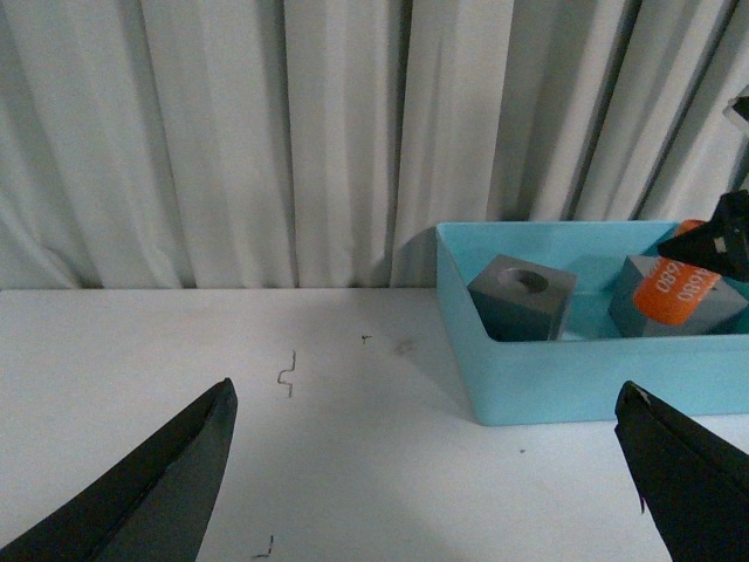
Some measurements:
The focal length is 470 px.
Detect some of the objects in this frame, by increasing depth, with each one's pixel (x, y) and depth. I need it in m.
- gray block with hole: [515, 300]; 0.449 m
- gray block: [720, 310]; 0.475 m

